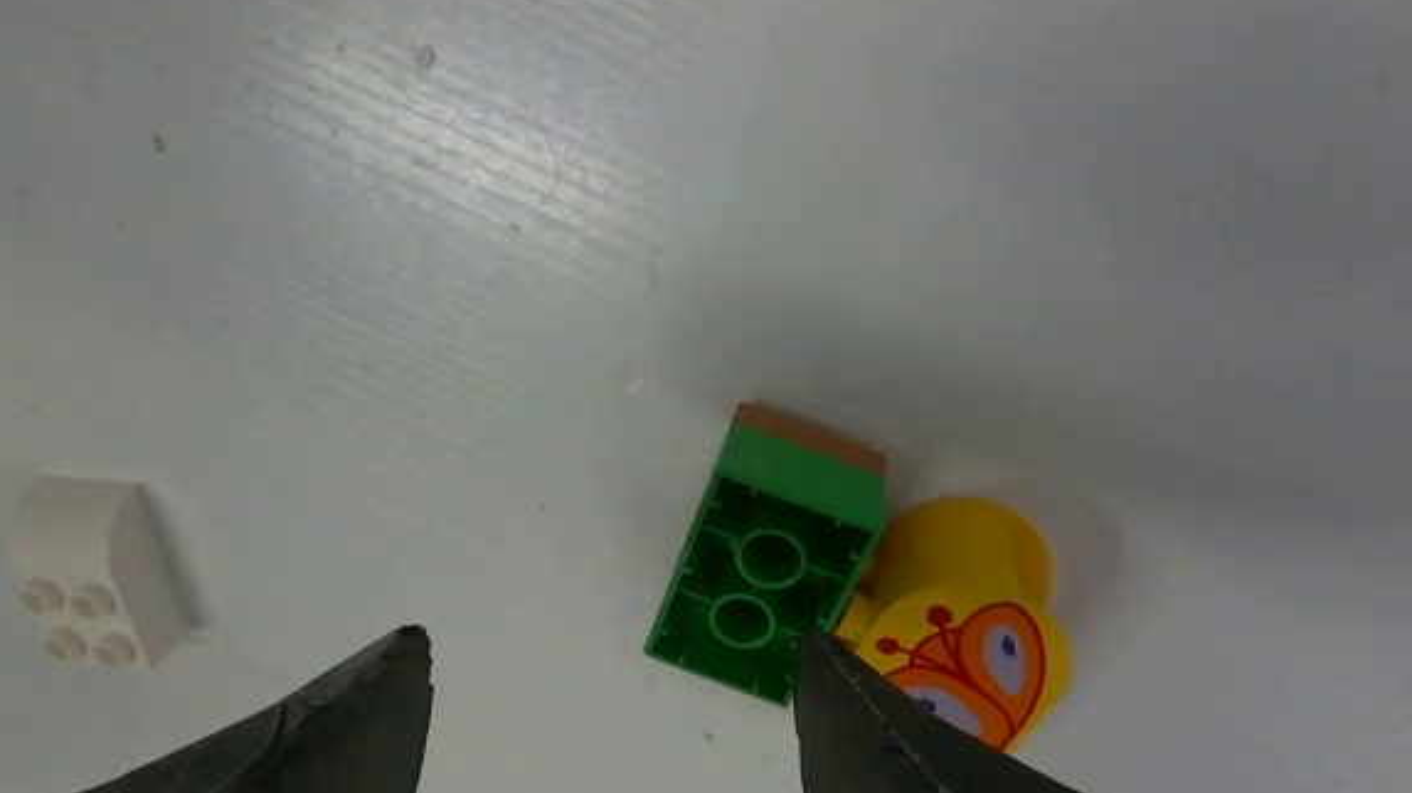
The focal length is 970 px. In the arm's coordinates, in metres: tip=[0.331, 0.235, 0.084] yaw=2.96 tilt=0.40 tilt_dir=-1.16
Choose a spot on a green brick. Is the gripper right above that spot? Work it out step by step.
Green brick: pixel (772, 560)
Going straight down, the gripper lands at: (698, 452)
Offset right in the image ~ 0.020 m
Offset up in the image ~ -0.008 m
Image right, in the arm's axes = (cos(yaw), sin(yaw)) = (cos(2.96), sin(2.96)) = (-0.984, 0.181)
Image up, in the arm's axes = (-sin(yaw), cos(yaw)) = (-0.181, -0.984)
Move = offset right * image right + offset up * image up = 0.020 * (-0.984, 0.181) + (-0.008) * (-0.181, -0.984) = (-0.018, 0.011) m
New position = tip + move = (0.331, 0.235) + (-0.018, 0.011) = (0.313, 0.246) m
Length of the move = sqrt((-0.018)**2 + 0.011**2) = 0.021 m
Lined up (within 0.02 m)? 0.021 >= 0.02, so no
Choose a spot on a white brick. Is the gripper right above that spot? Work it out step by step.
White brick: pixel (89, 572)
Going straight down, the gripper lands at: (698, 452)
Offset right in the image ~ -0.153 m
Offset up in the image ~ -0.041 m
Image right, in the arm's axes = (cos(yaw), sin(yaw)) = (cos(2.96), sin(2.96)) = (-0.984, 0.181)
Image up, in the arm's axes = (-sin(yaw), cos(yaw)) = (-0.181, -0.984)
Move = offset right * image right + offset up * image up = -0.153 * (-0.984, 0.181) + (-0.041) * (-0.181, -0.984) = (0.158, 0.013) m
New position = tip + move = (0.331, 0.235) + (0.158, 0.013) = (0.489, 0.248) m
Length of the move = sqrt(0.158**2 + 0.013**2) = 0.159 m
Lined up (within 0.02 m)? 0.159 >= 0.02, so no
